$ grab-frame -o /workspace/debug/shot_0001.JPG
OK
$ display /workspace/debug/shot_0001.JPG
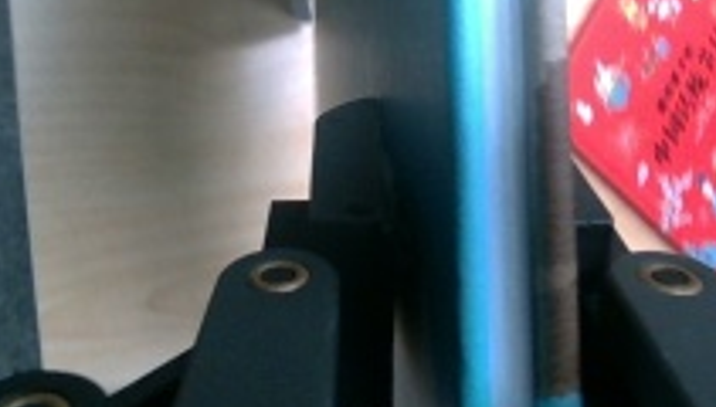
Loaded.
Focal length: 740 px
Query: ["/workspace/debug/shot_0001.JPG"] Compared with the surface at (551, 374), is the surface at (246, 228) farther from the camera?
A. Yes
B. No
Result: A. Yes
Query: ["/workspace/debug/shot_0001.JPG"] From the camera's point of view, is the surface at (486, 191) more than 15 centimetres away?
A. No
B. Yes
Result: A. No
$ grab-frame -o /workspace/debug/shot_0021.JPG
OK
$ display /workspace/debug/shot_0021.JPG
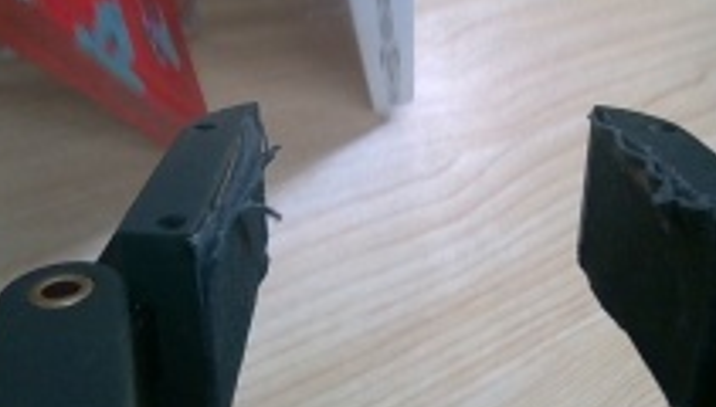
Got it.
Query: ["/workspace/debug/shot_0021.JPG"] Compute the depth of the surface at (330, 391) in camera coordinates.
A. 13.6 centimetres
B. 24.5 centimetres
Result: B. 24.5 centimetres
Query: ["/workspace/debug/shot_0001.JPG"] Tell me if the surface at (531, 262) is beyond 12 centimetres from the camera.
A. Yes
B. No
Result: B. No
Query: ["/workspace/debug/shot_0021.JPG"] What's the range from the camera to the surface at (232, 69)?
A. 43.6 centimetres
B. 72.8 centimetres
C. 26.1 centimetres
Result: C. 26.1 centimetres
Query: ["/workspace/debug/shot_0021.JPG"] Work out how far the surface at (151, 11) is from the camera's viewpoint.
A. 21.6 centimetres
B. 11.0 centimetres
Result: A. 21.6 centimetres
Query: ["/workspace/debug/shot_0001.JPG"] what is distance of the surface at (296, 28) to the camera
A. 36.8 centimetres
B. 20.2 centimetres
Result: A. 36.8 centimetres
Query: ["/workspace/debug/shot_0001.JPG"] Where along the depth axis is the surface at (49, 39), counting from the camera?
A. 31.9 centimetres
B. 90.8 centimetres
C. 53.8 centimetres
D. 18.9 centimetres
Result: A. 31.9 centimetres
